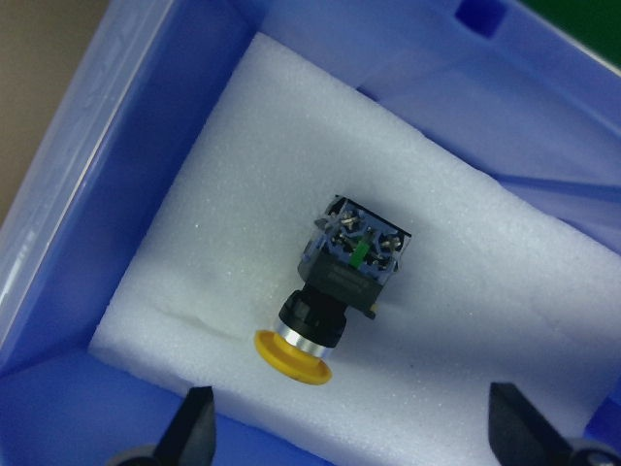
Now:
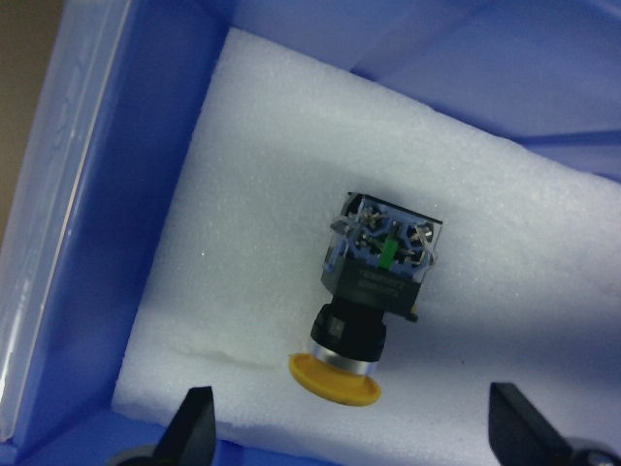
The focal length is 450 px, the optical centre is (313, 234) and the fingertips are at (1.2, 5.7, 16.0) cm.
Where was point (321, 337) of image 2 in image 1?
[287, 318]
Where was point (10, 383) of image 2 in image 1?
[4, 311]
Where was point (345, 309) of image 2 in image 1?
[313, 296]
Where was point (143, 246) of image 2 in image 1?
[145, 209]
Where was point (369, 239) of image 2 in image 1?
[344, 238]
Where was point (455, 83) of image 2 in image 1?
[443, 117]
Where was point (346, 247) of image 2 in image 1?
[323, 241]
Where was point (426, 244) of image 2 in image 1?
[394, 252]
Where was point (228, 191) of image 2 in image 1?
[229, 174]
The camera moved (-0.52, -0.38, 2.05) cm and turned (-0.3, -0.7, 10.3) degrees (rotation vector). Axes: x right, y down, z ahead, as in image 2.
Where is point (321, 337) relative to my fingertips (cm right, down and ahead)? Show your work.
In image 1: (287, 318)
Lens distortion: small
With the camera's turn undone = (287, 318) rotated by (0.3, 0.7, -10.3) degrees = (308, 318)
Disparity in y = 318 - 337 = -19 px
Pixels from centre = 318 - 234 = 84 px
Depth = (focal length * move down - pixels from centre * move ahead) / disparity = (450 * (-0.38) - 84 * 2.05) / (-19) = (-171 - 172.2) / (-19) = -343.2 / (-19) = 18.1 cm
Right of the camera = (x - centre x) * depth / focal length = (321 - 313) * 18.1 / 450 = 0.3 cm
Down from the camera = (y - centre y) * depth / focal length = (337 - 234) * 18.1 / 450 = 4.1 cm
Offset = (right, down, depth) - fingertips = (0.3, 4.1, 18.1) - (1.2, 5.7, 16.0) = (-0.9, -1.6, 2.1) cm
Would closing now pinch that exact spot? no
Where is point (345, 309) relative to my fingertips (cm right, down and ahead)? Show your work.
In image 1: (313, 296)
Lens distortion: small
With the camera's turn undone = (313, 296) rotated by (0.3, 0.7, -10.3) degrees = (329, 292)
Disparity in y = 292 - 309 = -17 px
Pixels from centre = 292 - 234 = 58 px
Depth = (focal length * move down - pixels from centre * move ahead) / disparity = (450 * (-0.38) - 58 * 2.05) / (-17) = (-171 - 118.9) / (-17) = -289.9 / (-17) = 17.1 cm
Right of the camera = (x - centre x) * depth / focal length = (345 - 313) * 17.1 / 450 = 1.2 cm
Down from the camera = (y - centre y) * depth / focal length = (309 - 234) * 17.1 / 450 = 2.9 cm
Offset = (right, down, depth) - fingertips = (1.2, 2.9, 17.1) - (1.2, 5.7, 16.0) = (0.0, -2.8, 1.1) cm
Would closing now pinch that exact spot? no
